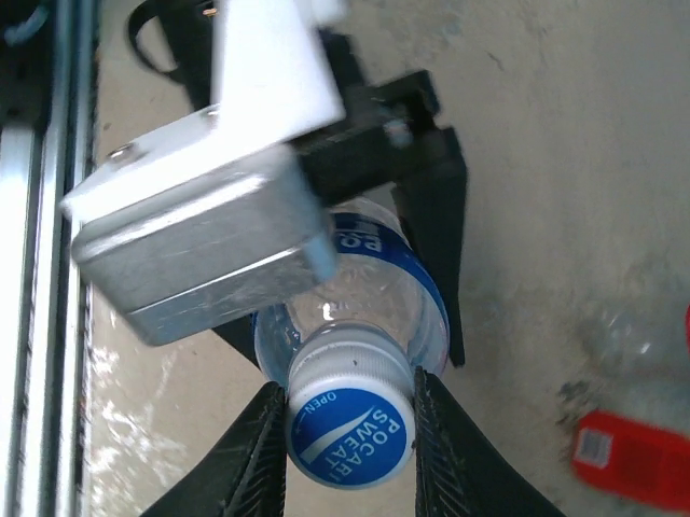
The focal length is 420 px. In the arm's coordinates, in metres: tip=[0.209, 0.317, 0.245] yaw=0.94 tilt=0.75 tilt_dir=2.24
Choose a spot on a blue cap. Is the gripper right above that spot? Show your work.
Blue cap: pixel (352, 418)
Spot straight below the gripper: (278, 369)
Error right in the image ≈ -0.003 m
Error up in the image ≈ -0.002 m
Image right, in the arm's axes = (cos(yaw), sin(yaw)) = (cos(0.94), sin(0.94)) = (0.590, 0.808)
Image up, in the arm's axes = (-sin(yaw), cos(yaw)) = (-0.808, 0.590)
Move = error right · image right + error up · image up = -0.003 · (0.590, 0.808) + (-0.002) · (-0.808, 0.590) = (0.000, -0.004) m
Target = tip + move = (0.209, 0.317) + (0.000, -0.004) = (0.209, 0.313) m
Distance to move = √(0.000² + (-0.004)²) = 0.004 m
Lined up (within 0.02 m)? 0.004 < 0.02, so yes
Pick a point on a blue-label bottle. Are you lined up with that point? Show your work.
Blue-label bottle: pixel (367, 282)
Spot straight below the gripper: (278, 369)
Error right in the image ≈ 0.010 m
Error up in the image ≈ 0.031 m
Image right, in the arm's axes = (cos(yaw), sin(yaw)) = (cos(0.94), sin(0.94)) = (0.590, 0.808)
Image up, in the arm's axes = (-sin(yaw), cos(yaw)) = (-0.808, 0.590)
Move = error right · image right + error up · image up = 0.010 · (0.590, 0.808) + 0.031 · (-0.808, 0.590) = (-0.019, 0.026) m
Target = tip + move = (0.209, 0.317) + (-0.019, 0.026) = (0.190, 0.343) m
Distance to move = √((-0.019)² + 0.026²) = 0.032 m
Lined up (within 0.02 m)? 0.032 ≥ 0.02, so no
